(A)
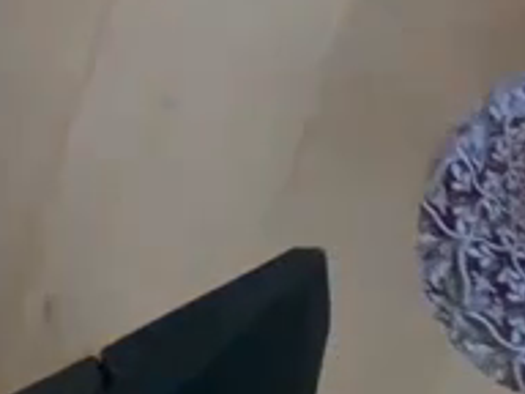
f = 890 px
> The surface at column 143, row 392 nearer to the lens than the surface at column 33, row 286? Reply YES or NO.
YES
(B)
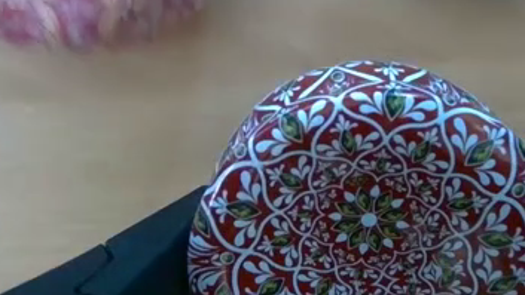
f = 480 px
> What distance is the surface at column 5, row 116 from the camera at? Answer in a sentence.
I'd estimate 13.7 cm.
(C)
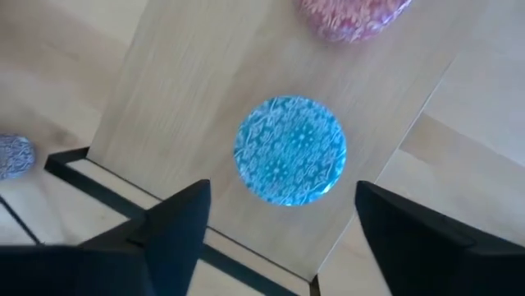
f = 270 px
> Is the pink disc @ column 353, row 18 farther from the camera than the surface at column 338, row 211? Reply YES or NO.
NO
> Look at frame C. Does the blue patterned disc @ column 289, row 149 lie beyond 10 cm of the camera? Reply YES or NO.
YES
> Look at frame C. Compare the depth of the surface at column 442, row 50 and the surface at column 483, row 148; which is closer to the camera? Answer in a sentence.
The surface at column 442, row 50 is closer to the camera.
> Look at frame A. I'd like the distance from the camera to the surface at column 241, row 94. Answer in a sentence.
The camera is 19.8 cm from the surface at column 241, row 94.
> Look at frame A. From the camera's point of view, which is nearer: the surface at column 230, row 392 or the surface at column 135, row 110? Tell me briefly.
the surface at column 230, row 392
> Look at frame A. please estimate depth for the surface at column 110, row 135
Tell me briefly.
Maybe 20.7 cm.
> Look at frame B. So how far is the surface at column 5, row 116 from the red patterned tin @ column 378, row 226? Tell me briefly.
About 10.9 cm apart.
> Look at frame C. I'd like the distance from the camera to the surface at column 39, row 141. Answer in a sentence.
I'd estimate 37.1 cm.
